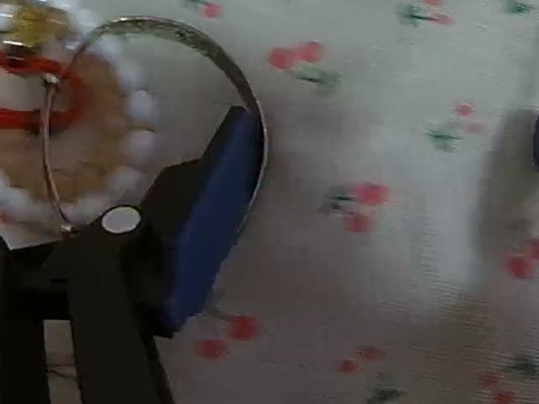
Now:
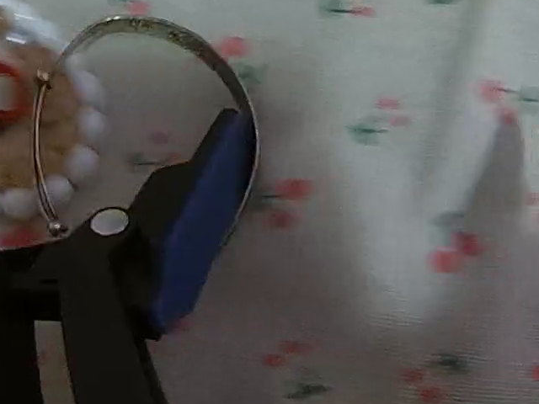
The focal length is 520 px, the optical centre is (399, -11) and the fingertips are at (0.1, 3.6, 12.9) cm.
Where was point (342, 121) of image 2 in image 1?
[420, 127]
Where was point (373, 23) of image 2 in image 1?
[450, 30]
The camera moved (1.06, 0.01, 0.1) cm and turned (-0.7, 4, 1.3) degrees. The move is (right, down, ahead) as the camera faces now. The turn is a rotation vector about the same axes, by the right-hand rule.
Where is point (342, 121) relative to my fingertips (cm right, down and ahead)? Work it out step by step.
Same point in image 1: (420, 127)
Lens distortion: small
With the camera's turn undone = (420, 127) rotated by (0.7, -4, -1.3) degrees = (387, 120)
Parallax in x = 387 - 342 = 45 px
Pixels from centre = 387 - 399 = -12 px
Depth = (focal length * move right - pixels from centre * move ahead) / parallax = (520 * 1.06 - (-12) * 0.1) / 45 = (551.2 - (-1.2)) / 45 = 552.4 / 45 = 12.3 cm
Right of the camera = (x - centre x) * depth / focal length = (342 - 399) * 12.3 / 520 = -1.3 cm
Down from the camera = (y - centre y) * depth / focal length = (121 - (-11)) * 12.3 / 520 = 3.1 cm
From the fingertips = (right, down, depth) - fingertips = (-1.3, 3.1, 12.3) - (0.1, 3.6, 12.9) = (-1.4, -0.5, -0.6) cm
Between the fingers? yes
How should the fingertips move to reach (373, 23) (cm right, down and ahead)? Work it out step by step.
Same point in image 1: (450, 30)
Lens distortion: small
With the camera's turn undone = (450, 30) rotated by (0.7, -4, -1.3) degrees = (414, 23)
Parallax in x = 414 - 373 = 41 px
Pixels from centre = 414 - 399 = 15 px
Depth = (focal length * move right - pixels from centre * move ahead) / parallax = (520 * 1.06 - 15 * 0.1) / 41 = (551.2 - 1.5) / 41 = 549.7 / 41 = 13.4 cm
Right of the camera = (x - centre x) * depth / focal length = (373 - 399) * 13.4 / 520 = -0.7 cm
Down from the camera = (y - centre y) * depth / focal length = (23 - (-11)) * 13.4 / 520 = 0.9 cm
From the fingertips = (right, down, depth) - fingertips = (-0.7, 0.9, 13.4) - (0.1, 3.6, 12.9) = (-0.8, -2.7, 0.5) cm
Between the fingers? no
